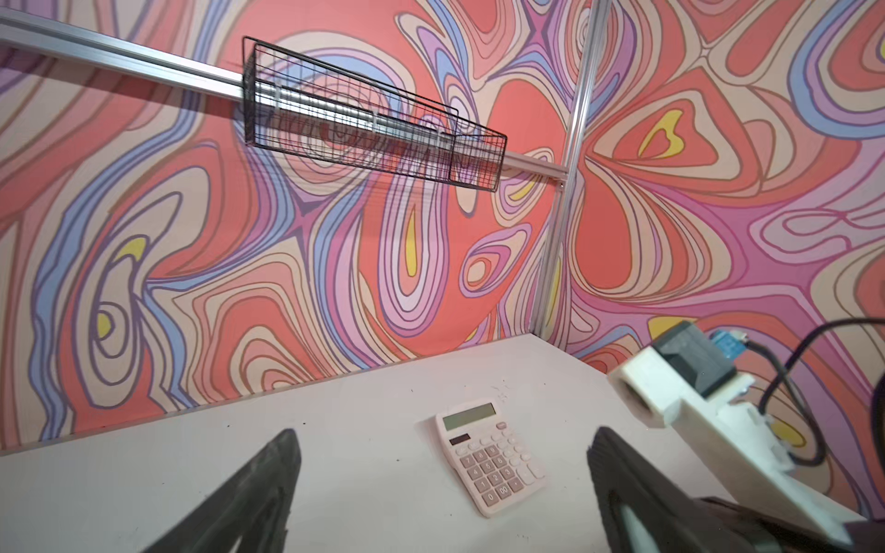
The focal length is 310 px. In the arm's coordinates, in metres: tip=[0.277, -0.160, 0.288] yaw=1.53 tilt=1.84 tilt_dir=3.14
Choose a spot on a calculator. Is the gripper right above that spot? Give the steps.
Calculator: at (493, 461)
Spot straight below the gripper: below the image
Gap right in the image ≈ 0.102 m
Gap up in the image ≈ 0.289 m
Image right, in the arm's axes = (cos(yaw), sin(yaw)) = (cos(1.53), sin(1.53)) = (0.041, 0.999)
Image up, in the arm's axes = (-sin(yaw), cos(yaw)) = (-0.999, 0.041)
Move = gap right · image right + gap up · image up = 0.102 · (0.041, 0.999) + 0.289 · (-0.999, 0.041) = (-0.285, 0.114) m
Goal = tip + move = (0.277, -0.160) + (-0.285, 0.114) = (-0.008, -0.046) m
Length of the move = √((-0.285)² + 0.114²) = 0.307 m
Lined up (within 0.02 m)? 0.307 ≥ 0.02, so no
